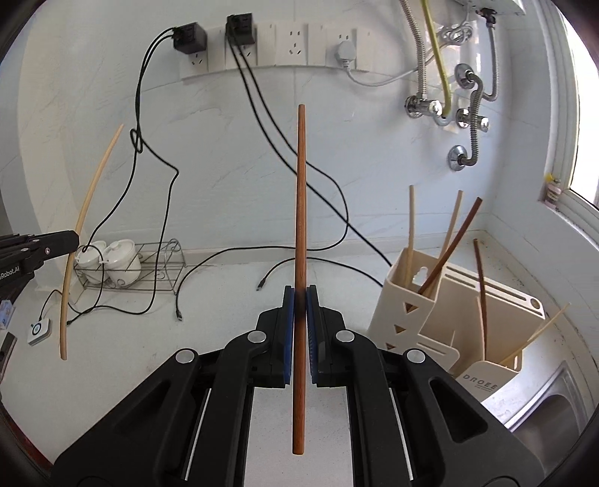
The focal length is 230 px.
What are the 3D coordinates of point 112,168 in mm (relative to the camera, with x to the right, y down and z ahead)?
(-411, -151, 369)

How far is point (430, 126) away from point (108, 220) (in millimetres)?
781

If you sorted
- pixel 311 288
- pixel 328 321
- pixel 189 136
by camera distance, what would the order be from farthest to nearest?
pixel 189 136, pixel 311 288, pixel 328 321

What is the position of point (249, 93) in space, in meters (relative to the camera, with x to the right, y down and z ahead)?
(-0.084, -0.249, 0.340)

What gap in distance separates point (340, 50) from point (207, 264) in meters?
0.519

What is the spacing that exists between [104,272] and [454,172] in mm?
883

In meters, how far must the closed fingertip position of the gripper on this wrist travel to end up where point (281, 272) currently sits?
0.358

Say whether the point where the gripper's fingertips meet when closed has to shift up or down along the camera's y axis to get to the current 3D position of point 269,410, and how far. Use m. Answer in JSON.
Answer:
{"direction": "down", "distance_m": 0.190}

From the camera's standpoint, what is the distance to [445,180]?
0.460m

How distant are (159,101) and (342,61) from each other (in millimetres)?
340

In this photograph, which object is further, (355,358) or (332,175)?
(332,175)

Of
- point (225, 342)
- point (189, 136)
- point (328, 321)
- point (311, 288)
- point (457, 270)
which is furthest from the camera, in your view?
point (189, 136)

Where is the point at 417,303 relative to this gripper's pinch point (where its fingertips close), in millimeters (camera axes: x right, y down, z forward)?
(114, 28, 64)

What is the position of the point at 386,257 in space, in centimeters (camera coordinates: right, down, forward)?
(21.2, 4.9, 52.2)

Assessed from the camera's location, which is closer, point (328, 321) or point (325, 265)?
point (328, 321)

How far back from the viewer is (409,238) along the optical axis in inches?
9.89

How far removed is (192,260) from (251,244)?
0.146m

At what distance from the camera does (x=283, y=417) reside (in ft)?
0.750

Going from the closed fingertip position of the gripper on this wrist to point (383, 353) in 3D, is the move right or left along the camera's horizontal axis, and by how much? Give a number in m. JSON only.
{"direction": "right", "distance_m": 0.030}

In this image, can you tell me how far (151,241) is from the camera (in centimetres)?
47.0

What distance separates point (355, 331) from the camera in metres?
0.350

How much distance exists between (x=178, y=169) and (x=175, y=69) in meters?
0.201

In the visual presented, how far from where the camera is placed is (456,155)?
0.414 meters

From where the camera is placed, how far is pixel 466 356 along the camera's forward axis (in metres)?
0.186

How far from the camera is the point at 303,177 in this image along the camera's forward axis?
148 millimetres

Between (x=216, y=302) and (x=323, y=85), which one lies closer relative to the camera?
(x=323, y=85)

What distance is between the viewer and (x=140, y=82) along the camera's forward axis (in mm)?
210
